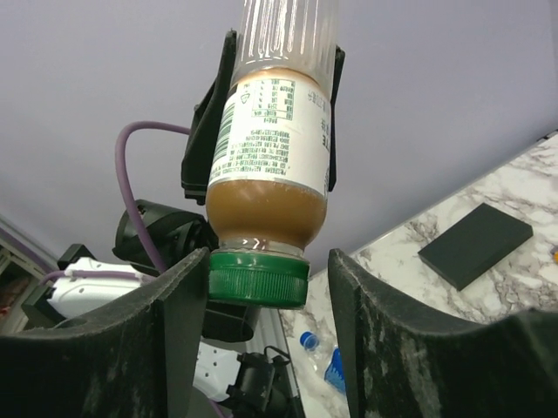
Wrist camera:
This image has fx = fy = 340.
Measure the width of the black rectangle at (486, 234) from the image. [mm] Tell me briefly.

About 103 mm.

What is the longest dimension of the black rectangle at (486, 234) (mm)? Tell me briefly.

Probably 163 mm.

